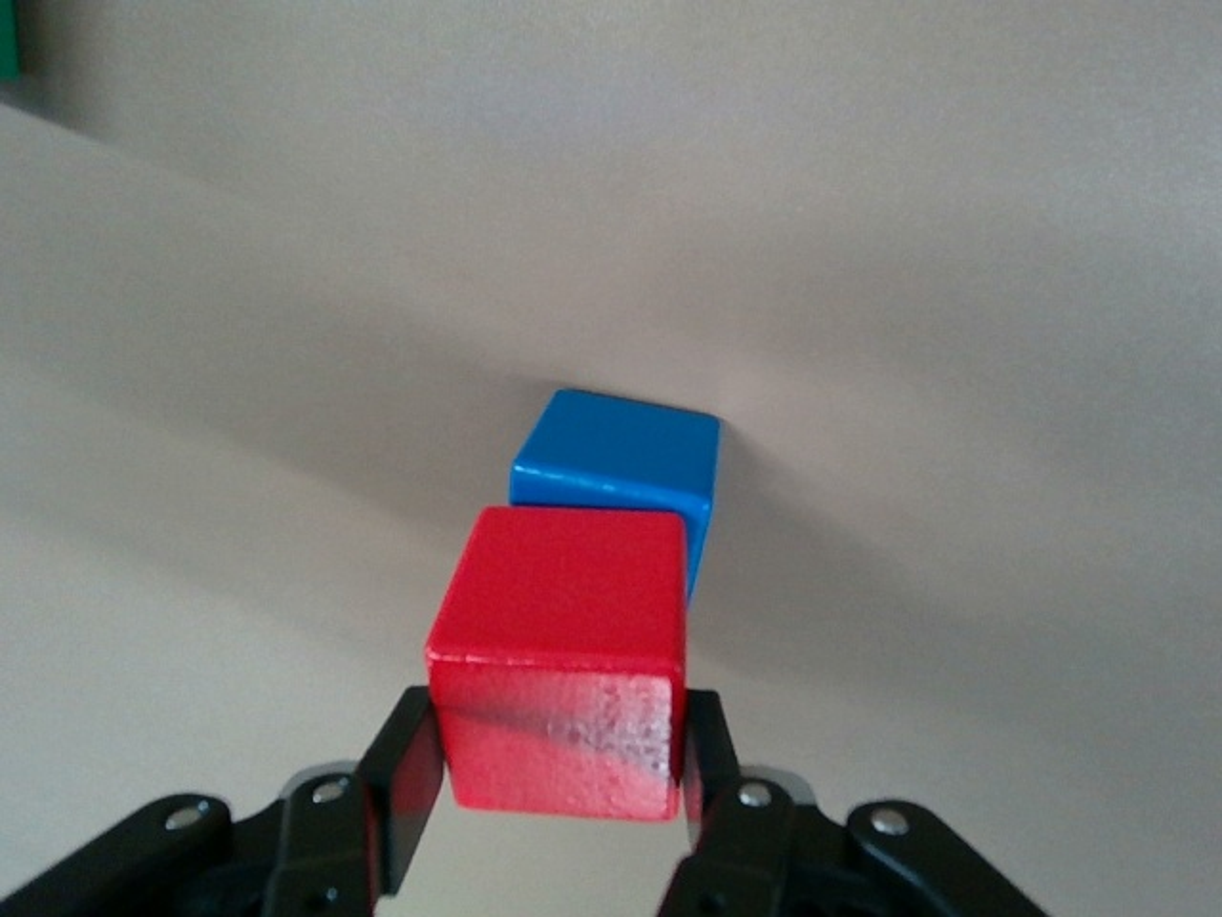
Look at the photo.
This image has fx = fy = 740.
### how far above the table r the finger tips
8.2 cm

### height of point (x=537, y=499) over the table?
5.0 cm

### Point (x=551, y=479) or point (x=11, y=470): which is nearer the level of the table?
point (x=11, y=470)

